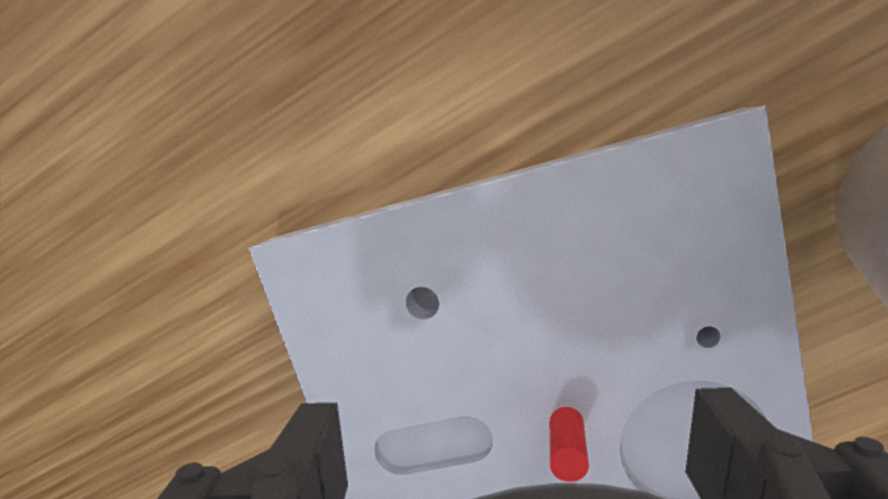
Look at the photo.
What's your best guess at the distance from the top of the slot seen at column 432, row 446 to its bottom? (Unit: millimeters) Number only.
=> 3
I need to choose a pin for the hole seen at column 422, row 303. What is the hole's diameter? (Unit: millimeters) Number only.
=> 11
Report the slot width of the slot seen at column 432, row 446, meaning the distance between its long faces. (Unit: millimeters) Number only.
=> 17
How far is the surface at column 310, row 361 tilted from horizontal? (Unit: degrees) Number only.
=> 0
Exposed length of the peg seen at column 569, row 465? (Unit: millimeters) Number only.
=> 25
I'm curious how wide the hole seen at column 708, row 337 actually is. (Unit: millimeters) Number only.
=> 7
